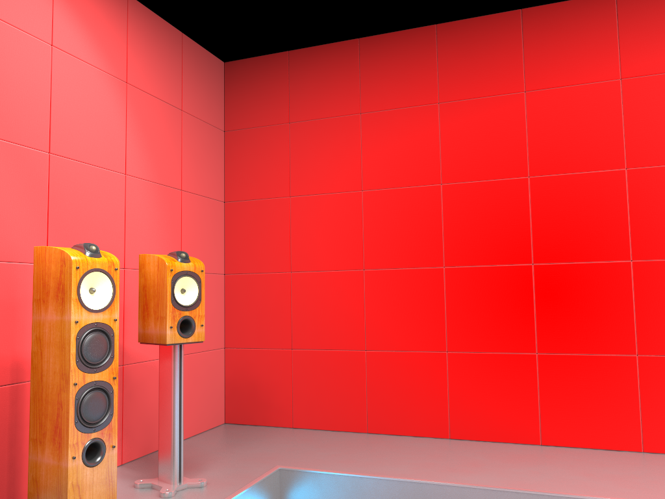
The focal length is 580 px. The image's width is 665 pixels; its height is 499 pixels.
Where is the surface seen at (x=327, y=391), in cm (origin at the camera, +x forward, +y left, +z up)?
(363, 3, -89)

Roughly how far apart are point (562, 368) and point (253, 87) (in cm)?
265

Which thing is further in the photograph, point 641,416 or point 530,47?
point 530,47

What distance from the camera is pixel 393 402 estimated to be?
3476 millimetres

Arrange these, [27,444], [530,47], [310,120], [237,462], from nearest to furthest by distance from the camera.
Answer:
1. [27,444]
2. [237,462]
3. [530,47]
4. [310,120]

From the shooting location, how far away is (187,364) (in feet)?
11.5

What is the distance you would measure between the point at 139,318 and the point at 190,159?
1321mm

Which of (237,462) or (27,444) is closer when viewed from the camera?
(27,444)

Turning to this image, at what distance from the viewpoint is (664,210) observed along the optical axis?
3044 mm

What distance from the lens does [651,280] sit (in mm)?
3040

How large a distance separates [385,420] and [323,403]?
408 millimetres

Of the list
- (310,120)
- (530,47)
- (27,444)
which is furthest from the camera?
(310,120)

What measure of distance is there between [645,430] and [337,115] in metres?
2.53

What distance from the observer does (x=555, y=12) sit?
331cm

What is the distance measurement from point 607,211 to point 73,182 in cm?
275

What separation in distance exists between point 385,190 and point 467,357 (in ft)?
3.69

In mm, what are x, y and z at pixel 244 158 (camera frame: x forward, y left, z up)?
(3957, 605, 622)

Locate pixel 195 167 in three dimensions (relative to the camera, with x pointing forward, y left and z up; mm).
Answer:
(3676, 872, 524)

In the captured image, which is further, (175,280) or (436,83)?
(436,83)

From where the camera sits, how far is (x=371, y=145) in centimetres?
364

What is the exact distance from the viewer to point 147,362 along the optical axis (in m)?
3.15

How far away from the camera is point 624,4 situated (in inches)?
125

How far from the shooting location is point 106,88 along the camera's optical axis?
9.66ft
